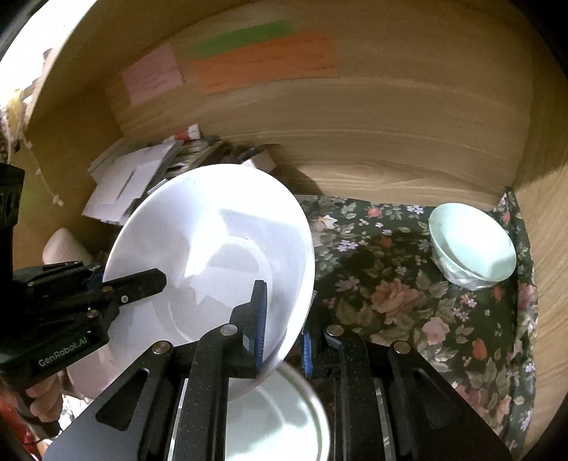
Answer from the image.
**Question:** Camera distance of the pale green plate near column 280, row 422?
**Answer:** The estimated depth of the pale green plate near column 280, row 422 from the camera is 15.1 centimetres.

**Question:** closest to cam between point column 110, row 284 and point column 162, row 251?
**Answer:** From the camera's viewpoint, the closer of point column 110, row 284 and point column 162, row 251 is point column 110, row 284.

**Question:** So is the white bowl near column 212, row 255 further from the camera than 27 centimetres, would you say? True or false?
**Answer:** false

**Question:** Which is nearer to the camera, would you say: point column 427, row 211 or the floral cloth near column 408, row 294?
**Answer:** Comparing point column 427, row 211 with the floral cloth near column 408, row 294, the nearer to the camera is the floral cloth near column 408, row 294.

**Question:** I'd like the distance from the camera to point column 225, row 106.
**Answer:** The image puts point column 225, row 106 at a depth of 29.6 centimetres.

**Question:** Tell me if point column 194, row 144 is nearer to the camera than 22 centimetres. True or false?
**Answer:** false

